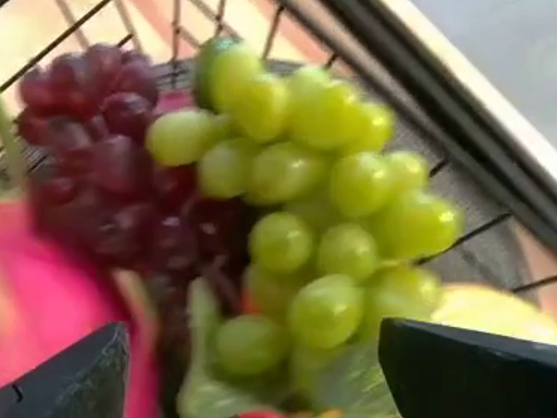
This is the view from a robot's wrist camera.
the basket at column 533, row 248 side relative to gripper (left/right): Right.
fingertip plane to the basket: 180 millimetres.
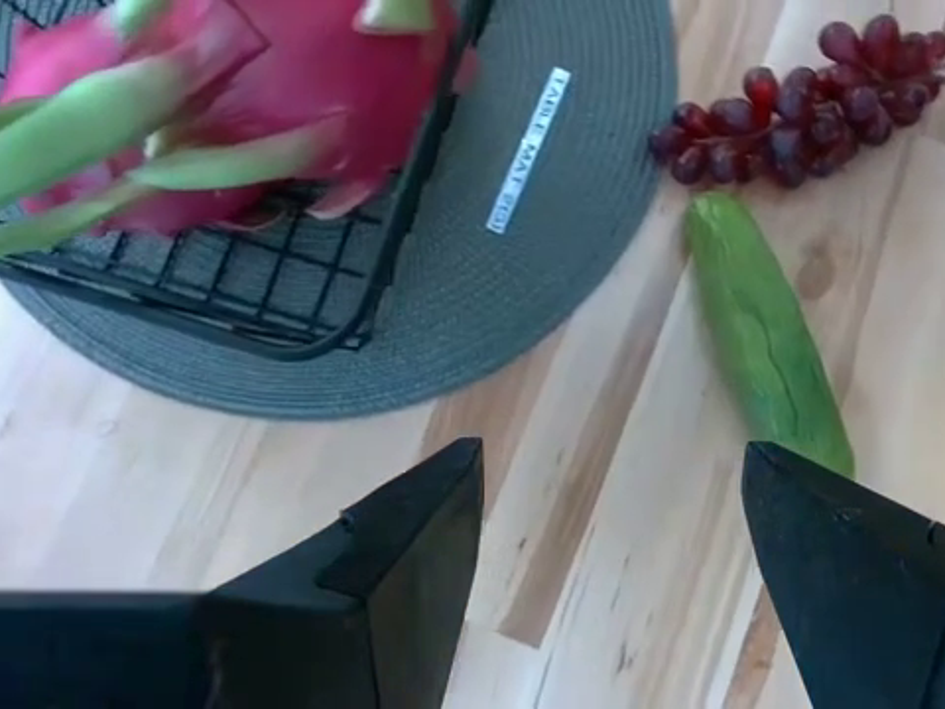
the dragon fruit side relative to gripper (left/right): Left.
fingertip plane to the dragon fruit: 97 millimetres.
